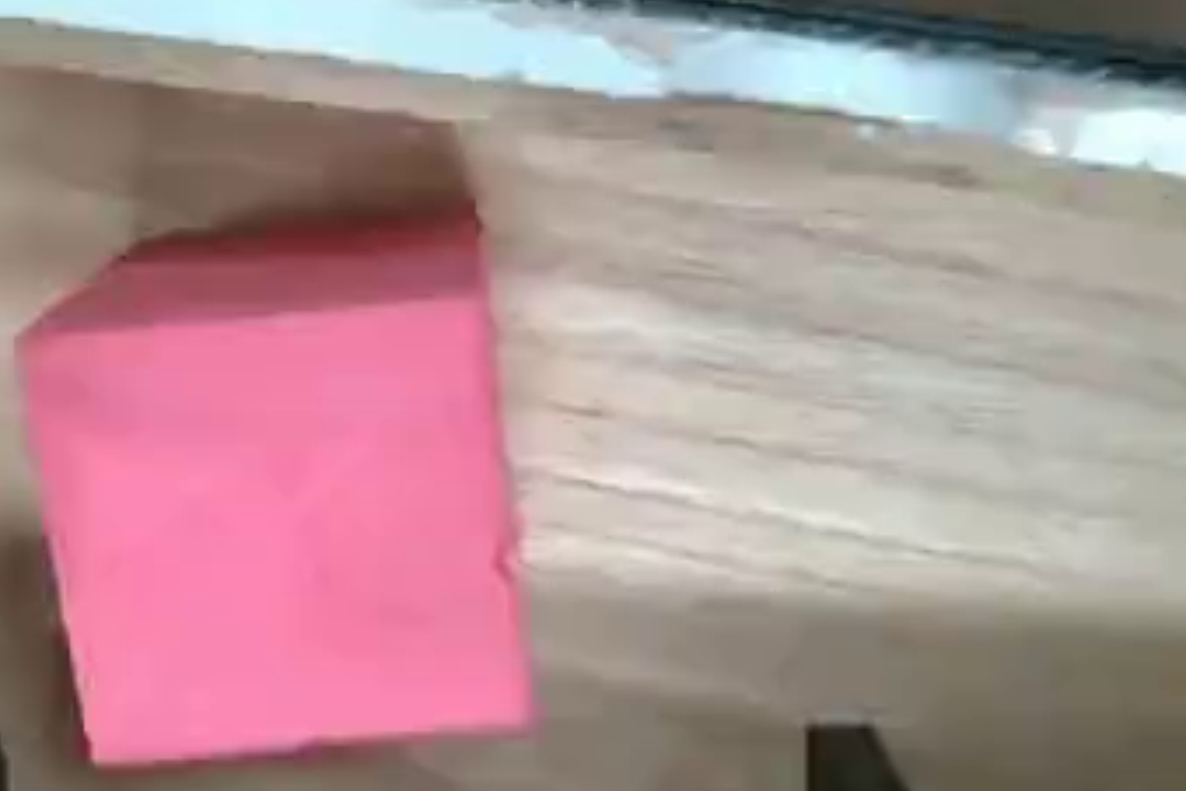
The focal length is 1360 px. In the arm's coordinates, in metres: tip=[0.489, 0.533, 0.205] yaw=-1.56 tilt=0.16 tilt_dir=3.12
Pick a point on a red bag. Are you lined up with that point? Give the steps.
Red bag: pixel (292, 488)
Going straight down, the gripper lands at: (426, 669)
Gap right in the picture ≈ -0.016 m
Gap up in the picture ≈ 0.024 m
Picture right, in the arm's axes = (cos(yaw), sin(yaw)) = (cos(-1.56), sin(-1.56)) = (0.011, -1.000)
Picture up, in the arm's axes = (-sin(yaw), cos(yaw)) = (1.000, 0.011)
Move = gap right · picture right + gap up · picture up = -0.016 · (0.011, -1.000) + 0.024 · (1.000, 0.011) = (0.024, 0.016) m
Goal = tip + move = (0.489, 0.533) + (0.024, 0.016) = (0.513, 0.549) m
Distance to move = √(0.024² + 0.016²) = 0.029 m
Lined up (within 0.02 m)? 0.029 ≥ 0.02, so no
